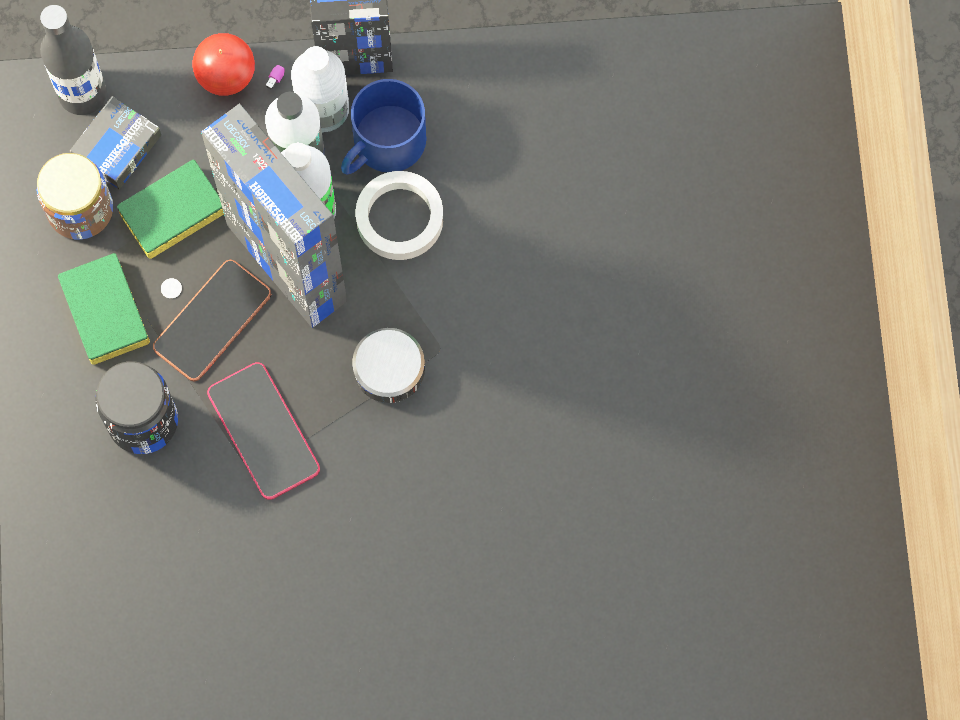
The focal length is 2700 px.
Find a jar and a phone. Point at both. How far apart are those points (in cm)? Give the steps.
Jar: at (74, 196), depth ~ 317.8 cm
Phone: at (263, 430), depth ~ 319.0 cm
Difference in the image plane ~ 35.3 cm
Depth difference = 319.0 - 317.8 = 1.2 cm
Distance = sqrt(difference in the image plane**2 + depth difference**2) = sqrt(35.3**2 + 1.2**2) = 35.3 cm
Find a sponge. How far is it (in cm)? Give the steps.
Pixel: (103, 309)
Edge pixels: (86, 263), (120, 354)
Size in the image = sqrt((120 - 86)**2 + (354 - 263)**2) = 97 px
Physical size ~ 12.0 cm
Distance from the camera = focal length * physical size / size in the image = 2700 * 12.0 / 97 = 334.0 cm
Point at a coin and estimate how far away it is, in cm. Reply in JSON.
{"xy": [171, 288], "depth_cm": 324.5}
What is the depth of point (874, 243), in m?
3.234
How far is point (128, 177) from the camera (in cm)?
328.6
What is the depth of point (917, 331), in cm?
299.3
